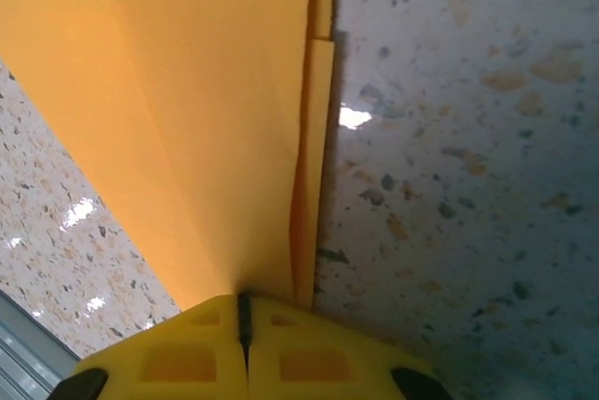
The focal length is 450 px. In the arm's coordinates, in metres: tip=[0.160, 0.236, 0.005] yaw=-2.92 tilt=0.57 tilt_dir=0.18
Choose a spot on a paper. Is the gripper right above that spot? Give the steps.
Paper: at (157, 31)
Spot straight below the gripper: (252, 315)
Error right in the picture ≈ -0.017 m
Error up in the picture ≈ 0.057 m
Picture right, in the arm's axes = (cos(yaw), sin(yaw)) = (cos(-2.92), sin(-2.92)) = (-0.976, -0.220)
Picture up, in the arm's axes = (-sin(yaw), cos(yaw)) = (0.220, -0.976)
Move = error right · picture right + error up · picture up = -0.017 · (-0.976, -0.220) + 0.057 · (0.220, -0.976) = (0.029, -0.052) m
Target = tip + move = (0.160, 0.236) + (0.029, -0.052) = (0.189, 0.184) m
Distance to move = √(0.029² + (-0.052)²) = 0.060 m
Lined up (within 0.02 m)? 0.060 ≥ 0.02, so no
